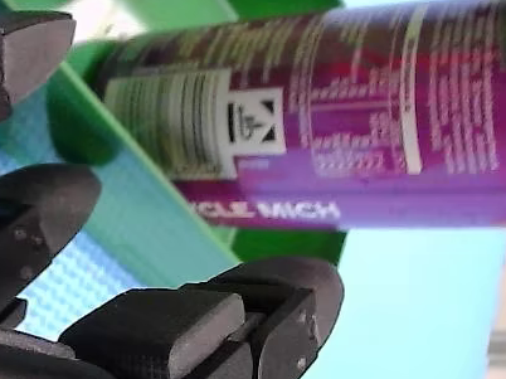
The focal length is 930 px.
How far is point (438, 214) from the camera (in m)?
0.182
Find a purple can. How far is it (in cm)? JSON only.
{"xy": [478, 110], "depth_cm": 16.5}
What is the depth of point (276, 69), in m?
0.191
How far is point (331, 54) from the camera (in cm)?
18.5
